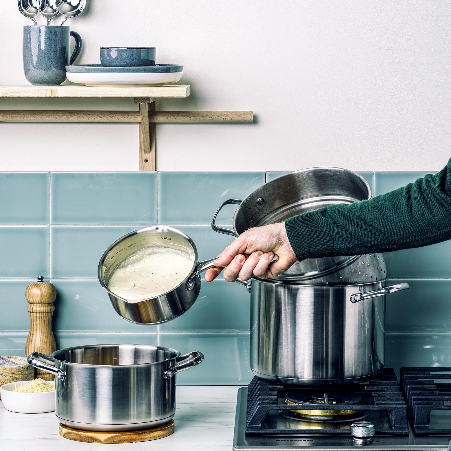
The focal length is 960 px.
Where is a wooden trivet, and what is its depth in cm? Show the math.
Pixel: (117, 434)
Edges: (60, 435), (173, 432)
Span in the image = sqrt((173 - 60)**2 + (435 - 432)**2) = 113 px
Real span ~ 19.0 cm
Depth = focal length * real span / span in the image = 960 * 19.0 / 113 = 161.4 cm
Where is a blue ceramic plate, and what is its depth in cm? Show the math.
Pixel: (124, 69)
Edges: (66, 69), (182, 68)
Span in the image = sqrt((182 - 66)**2 + (69 - 68)**2) = 116 px
Real span ~ 20.9 cm
Depth = focal length * real span / span in the image = 960 * 20.9 / 116 = 173.0 cm
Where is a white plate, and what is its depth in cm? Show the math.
Pixel: (124, 79)
Edges: (67, 79), (181, 77)
Span in the image = sqrt((181 - 67)**2 + (79 - 77)**2) = 114 px
Real span ~ 20.4 cm
Depth = focal length * real span / span in the image = 960 * 20.4 / 114 = 171.8 cm
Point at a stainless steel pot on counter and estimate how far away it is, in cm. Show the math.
Pixel: (115, 385)
Edges: (28, 362), (201, 360)
Span in the image = sqrt((201 - 28)**2 + (362 - 360)**2) = 173 px
Real span ~ 29.0 cm
Depth = focal length * real span / span in the image = 960 * 29.0 / 173 = 160.9 cm
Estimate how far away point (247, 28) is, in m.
1.905
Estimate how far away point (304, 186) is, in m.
1.790
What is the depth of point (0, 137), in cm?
193.1
